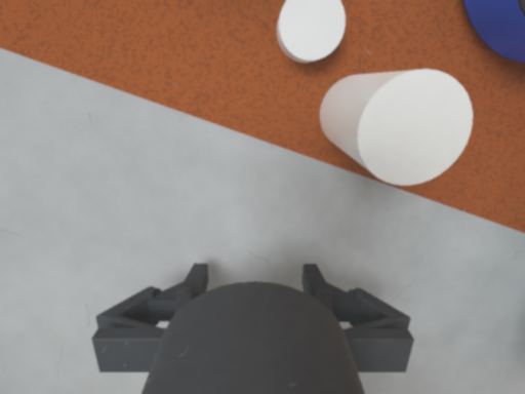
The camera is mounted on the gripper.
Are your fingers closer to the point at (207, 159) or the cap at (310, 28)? the point at (207, 159)
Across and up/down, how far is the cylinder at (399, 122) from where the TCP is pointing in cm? right 4.4 cm, up 8.4 cm
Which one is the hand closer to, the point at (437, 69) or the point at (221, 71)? the point at (221, 71)
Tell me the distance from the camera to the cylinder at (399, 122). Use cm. 9.0 cm
